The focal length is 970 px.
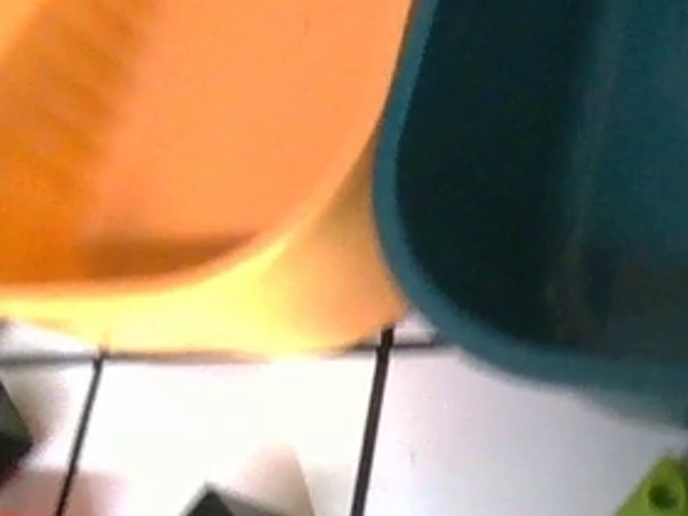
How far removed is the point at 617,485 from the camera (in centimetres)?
20.5

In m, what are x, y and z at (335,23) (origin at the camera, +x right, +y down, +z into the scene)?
(-0.001, -0.073, 0.315)

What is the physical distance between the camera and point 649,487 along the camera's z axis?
18.9 centimetres

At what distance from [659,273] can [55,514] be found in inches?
7.27

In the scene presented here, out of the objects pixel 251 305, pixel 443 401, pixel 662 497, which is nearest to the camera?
pixel 662 497

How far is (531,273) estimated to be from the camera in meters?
0.220

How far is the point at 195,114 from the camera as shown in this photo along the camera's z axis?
1.080ft

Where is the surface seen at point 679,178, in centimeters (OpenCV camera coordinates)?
(8.1, -2.0, 22.8)

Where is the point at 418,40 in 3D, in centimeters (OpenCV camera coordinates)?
(1.5, -4.1, 18.8)

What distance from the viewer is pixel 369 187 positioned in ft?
0.644

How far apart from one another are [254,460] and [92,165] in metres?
0.121

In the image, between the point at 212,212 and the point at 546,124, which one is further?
the point at 212,212

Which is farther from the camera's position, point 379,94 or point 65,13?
point 65,13

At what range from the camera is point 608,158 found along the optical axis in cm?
24.1

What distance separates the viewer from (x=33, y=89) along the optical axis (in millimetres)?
319

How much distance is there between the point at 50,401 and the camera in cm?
31.1

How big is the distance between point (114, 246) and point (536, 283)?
0.151m

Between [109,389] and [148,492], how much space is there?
39mm

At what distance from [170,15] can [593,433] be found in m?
0.220

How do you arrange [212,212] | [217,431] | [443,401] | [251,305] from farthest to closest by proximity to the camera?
[212,212]
[217,431]
[443,401]
[251,305]

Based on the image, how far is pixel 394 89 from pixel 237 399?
11.8cm

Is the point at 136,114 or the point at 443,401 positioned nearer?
the point at 443,401

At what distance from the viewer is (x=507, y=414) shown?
227 mm
